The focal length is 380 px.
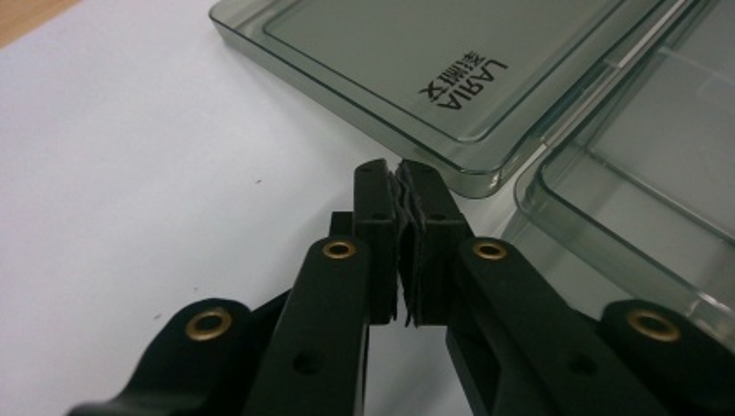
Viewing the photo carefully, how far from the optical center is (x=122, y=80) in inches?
6.11

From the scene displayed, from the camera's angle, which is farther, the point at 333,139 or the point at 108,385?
the point at 333,139

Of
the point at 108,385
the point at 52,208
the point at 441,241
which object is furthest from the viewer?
the point at 52,208

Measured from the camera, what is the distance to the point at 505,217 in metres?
0.118

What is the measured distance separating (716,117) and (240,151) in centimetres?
16.5

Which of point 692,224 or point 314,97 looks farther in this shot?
point 314,97

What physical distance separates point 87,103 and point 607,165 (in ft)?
0.645

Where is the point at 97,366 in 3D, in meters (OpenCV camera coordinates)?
(-0.077, 0.045, 0.107)

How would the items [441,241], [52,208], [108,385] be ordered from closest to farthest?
[441,241], [108,385], [52,208]

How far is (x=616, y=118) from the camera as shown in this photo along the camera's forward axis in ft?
0.425

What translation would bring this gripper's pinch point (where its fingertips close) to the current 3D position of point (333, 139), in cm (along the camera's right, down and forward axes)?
(-1.7, -2.0, 2.7)

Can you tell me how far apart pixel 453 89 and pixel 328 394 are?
11.8 centimetres

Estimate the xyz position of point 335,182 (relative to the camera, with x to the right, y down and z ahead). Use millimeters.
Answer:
(-11, -9, 128)

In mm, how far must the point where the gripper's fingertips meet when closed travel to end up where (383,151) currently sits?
28

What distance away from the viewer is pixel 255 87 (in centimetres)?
14.8

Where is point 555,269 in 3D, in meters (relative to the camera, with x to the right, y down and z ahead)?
(0.053, 0.017, 0.105)

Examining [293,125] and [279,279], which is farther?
[293,125]

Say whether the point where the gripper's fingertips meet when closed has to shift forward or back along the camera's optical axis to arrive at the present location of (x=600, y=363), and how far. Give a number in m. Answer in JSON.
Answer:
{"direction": "back", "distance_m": 0.059}

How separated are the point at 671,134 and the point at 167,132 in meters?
0.179

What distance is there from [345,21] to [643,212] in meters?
0.131

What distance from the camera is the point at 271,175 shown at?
0.130 meters

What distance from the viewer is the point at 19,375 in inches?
4.22

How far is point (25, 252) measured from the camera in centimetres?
12.4

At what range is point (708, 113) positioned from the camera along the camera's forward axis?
128 mm

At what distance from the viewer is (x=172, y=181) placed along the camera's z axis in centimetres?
13.2

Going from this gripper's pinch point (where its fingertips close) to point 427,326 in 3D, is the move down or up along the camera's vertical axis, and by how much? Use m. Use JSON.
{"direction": "down", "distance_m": 0.038}

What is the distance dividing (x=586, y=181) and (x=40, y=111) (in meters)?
0.207
